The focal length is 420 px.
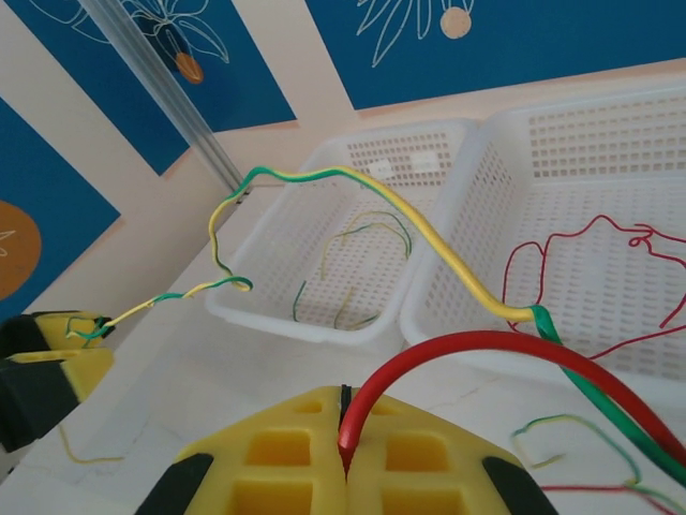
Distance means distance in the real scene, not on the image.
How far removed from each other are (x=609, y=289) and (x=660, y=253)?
0.06 meters

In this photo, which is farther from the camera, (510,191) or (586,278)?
(510,191)

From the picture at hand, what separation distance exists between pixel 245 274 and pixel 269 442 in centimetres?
49.2

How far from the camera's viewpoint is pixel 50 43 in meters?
0.68

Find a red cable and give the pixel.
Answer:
(461, 346)

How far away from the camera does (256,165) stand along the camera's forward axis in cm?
90.3

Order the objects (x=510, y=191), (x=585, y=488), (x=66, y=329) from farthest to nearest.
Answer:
(x=510, y=191)
(x=66, y=329)
(x=585, y=488)

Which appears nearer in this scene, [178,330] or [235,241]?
[178,330]

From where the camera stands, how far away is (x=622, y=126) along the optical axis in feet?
1.50

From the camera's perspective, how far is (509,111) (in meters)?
0.51

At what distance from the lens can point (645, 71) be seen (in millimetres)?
429

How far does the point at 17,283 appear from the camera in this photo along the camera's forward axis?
66.5 centimetres

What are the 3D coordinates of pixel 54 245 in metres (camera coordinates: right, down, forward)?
(-0.482, -0.021, 0.701)

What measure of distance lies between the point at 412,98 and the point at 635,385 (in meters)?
0.45

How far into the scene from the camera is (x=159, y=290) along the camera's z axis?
855mm

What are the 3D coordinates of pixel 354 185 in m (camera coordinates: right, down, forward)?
(0.022, -0.119, 0.695)

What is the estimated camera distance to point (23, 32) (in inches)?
25.53

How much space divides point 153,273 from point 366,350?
0.55 meters
